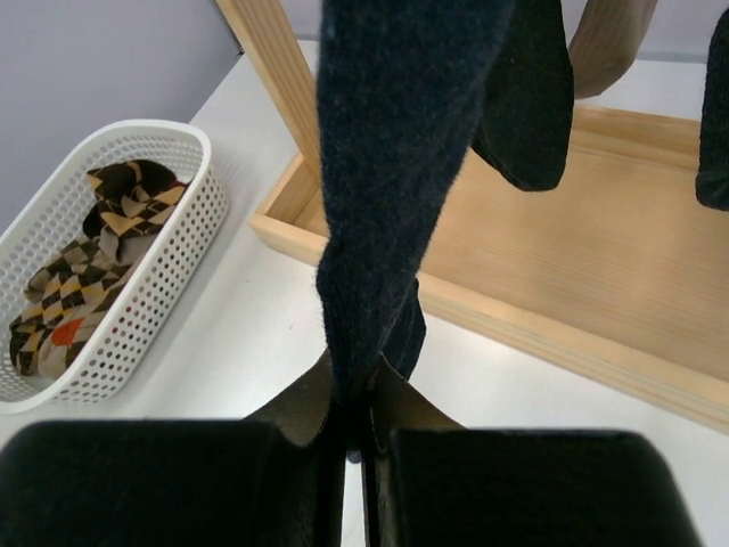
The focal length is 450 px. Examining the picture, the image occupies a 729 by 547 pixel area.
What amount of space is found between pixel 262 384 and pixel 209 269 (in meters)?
0.17

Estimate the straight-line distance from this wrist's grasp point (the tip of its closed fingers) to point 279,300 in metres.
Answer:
0.34

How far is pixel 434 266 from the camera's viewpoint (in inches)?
17.20

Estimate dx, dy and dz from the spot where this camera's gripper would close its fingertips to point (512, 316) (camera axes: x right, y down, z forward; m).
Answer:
(0.117, 0.010, 0.192)

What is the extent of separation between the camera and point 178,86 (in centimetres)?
73.6

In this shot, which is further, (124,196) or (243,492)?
(124,196)

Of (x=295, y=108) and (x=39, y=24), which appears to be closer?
(x=295, y=108)

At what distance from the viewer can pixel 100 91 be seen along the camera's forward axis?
63.5 centimetres

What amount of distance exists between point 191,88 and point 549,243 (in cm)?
64.9

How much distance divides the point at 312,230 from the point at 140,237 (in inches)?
8.82

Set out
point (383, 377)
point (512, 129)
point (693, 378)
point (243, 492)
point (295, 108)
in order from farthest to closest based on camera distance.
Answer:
point (295, 108), point (693, 378), point (512, 129), point (383, 377), point (243, 492)

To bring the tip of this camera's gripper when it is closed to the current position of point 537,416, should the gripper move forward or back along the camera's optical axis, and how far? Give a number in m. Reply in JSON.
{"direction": "forward", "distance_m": 0.200}

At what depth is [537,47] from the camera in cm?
17.2

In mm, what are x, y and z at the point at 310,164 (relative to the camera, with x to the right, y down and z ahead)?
(-60, -126, 498)

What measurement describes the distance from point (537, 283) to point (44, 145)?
2.113 feet

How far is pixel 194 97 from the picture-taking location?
2.515 ft

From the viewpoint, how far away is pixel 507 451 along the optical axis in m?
0.03

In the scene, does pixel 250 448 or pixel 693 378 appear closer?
pixel 250 448

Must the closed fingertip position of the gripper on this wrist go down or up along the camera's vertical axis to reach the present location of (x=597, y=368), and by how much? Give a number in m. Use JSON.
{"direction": "down", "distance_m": 0.047}

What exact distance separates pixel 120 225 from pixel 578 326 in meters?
0.53

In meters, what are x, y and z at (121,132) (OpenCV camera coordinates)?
(-0.319, -0.190, 0.580)

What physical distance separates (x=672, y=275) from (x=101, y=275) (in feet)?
1.99

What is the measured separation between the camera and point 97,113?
0.64 metres

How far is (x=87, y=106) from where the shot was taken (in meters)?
0.62

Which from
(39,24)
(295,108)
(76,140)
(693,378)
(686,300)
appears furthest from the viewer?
(76,140)

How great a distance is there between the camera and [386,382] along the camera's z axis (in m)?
0.10

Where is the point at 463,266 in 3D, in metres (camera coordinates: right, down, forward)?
(0.094, -0.011, 0.428)
